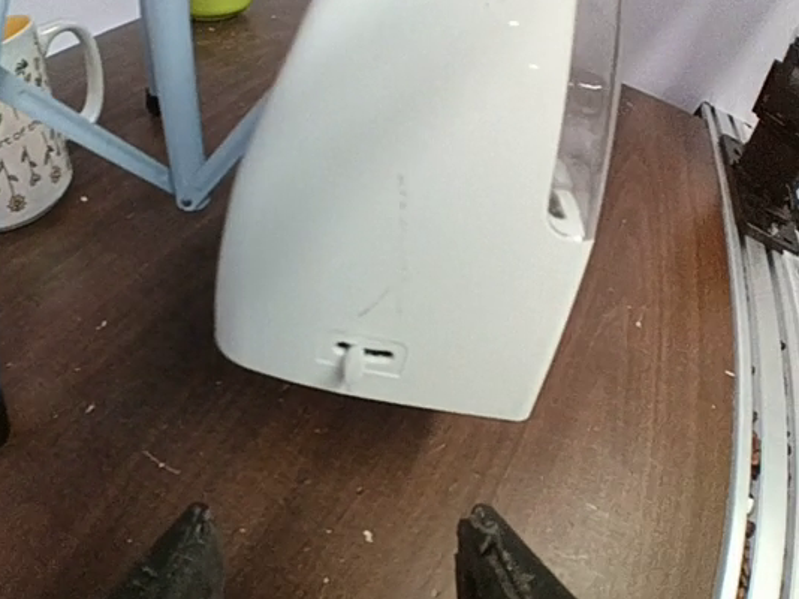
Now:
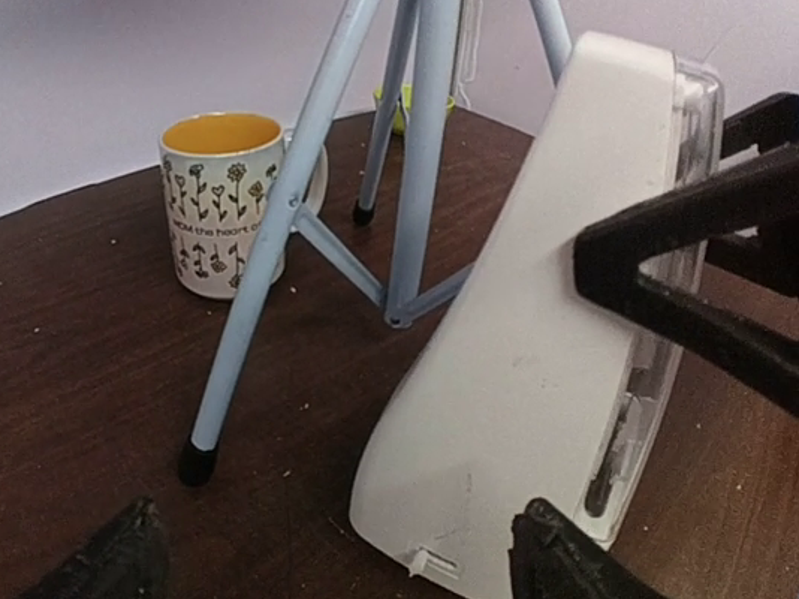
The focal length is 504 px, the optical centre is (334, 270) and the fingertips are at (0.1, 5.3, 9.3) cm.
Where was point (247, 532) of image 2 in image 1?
[57, 489]
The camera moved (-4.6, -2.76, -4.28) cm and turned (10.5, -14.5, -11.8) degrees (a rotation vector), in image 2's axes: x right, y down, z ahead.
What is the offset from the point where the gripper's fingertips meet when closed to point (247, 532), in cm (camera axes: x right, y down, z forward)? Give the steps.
Match in image 1: (57, 489)
Lens distortion: too large to triangulate
Depth ≈ 22.5 cm
Right of the camera ≈ -4.3 cm
Down from the camera ≈ 13.0 cm
Offset = (right, down, depth) - fingertips = (-4.3, 13.0, 22.5) - (0.1, 5.3, 9.3) = (-4.4, 7.7, 13.2) cm
Between the fingers? no
